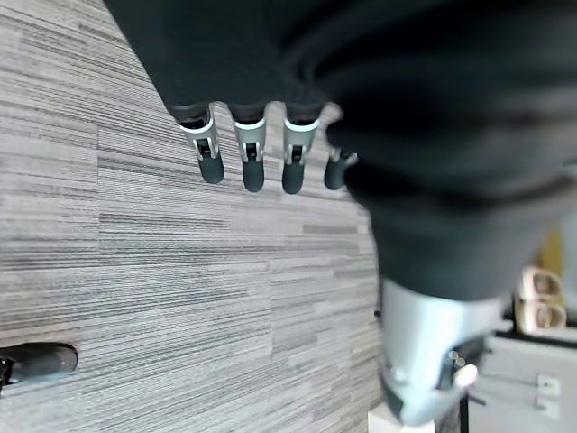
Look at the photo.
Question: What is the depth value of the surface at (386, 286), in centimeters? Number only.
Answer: 7.6

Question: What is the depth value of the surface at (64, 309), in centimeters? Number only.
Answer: 52.0

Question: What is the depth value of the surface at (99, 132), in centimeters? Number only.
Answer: 56.6

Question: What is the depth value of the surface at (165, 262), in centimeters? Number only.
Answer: 64.4

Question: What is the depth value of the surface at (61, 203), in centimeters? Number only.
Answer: 52.4

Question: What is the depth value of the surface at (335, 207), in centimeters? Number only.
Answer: 105.4

